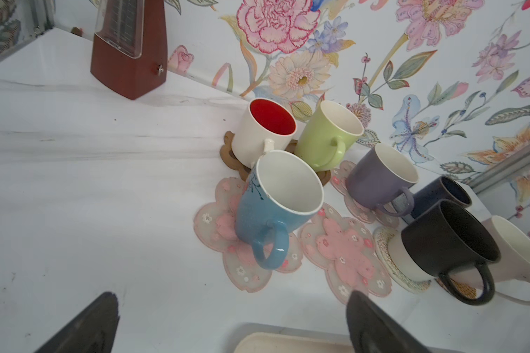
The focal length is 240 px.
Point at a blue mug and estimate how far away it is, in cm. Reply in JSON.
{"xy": [272, 215], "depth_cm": 23.7}
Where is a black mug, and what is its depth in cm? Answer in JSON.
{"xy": [445, 242], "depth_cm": 31.5}
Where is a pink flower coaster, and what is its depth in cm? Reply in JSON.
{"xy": [216, 216], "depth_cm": 32.1}
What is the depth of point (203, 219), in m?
0.312
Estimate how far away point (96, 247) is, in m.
0.247
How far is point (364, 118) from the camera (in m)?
0.621
